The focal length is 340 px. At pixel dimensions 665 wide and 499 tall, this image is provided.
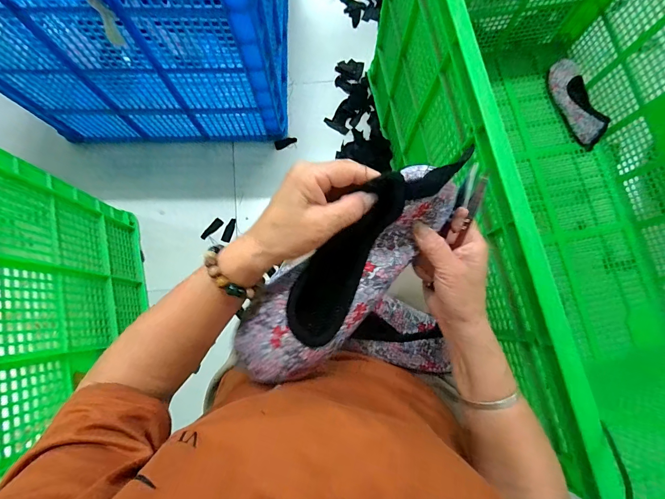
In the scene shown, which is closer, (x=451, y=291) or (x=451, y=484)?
(x=451, y=484)

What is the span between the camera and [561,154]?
40.81 inches

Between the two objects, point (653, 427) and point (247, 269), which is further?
point (653, 427)

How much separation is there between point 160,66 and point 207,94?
0.372 feet

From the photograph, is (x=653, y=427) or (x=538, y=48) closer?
(x=653, y=427)

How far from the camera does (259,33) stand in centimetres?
64.6

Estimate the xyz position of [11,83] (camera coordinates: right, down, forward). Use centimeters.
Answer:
(-70.6, -36.6, 74.7)

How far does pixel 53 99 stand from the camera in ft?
2.661

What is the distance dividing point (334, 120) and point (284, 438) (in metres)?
0.957

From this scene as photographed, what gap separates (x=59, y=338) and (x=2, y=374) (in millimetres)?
124

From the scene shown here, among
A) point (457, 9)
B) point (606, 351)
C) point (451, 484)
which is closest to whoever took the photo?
point (451, 484)

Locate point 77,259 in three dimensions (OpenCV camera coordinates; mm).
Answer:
(-521, 20, 693)

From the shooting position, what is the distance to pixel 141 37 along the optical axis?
638 mm

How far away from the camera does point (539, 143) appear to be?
1.044 m

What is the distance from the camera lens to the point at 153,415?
0.908 ft

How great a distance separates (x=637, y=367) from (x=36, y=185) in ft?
4.557

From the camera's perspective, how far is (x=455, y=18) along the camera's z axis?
1.600 ft

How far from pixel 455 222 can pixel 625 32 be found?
108.1 cm

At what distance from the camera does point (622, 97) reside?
0.968 m

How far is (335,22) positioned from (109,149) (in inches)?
31.96

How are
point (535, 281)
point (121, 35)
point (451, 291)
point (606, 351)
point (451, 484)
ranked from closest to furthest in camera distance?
1. point (451, 484)
2. point (451, 291)
3. point (535, 281)
4. point (121, 35)
5. point (606, 351)

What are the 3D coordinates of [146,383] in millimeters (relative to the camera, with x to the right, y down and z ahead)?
(-163, 117, 297)

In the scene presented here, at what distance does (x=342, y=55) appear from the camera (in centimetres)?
108.8
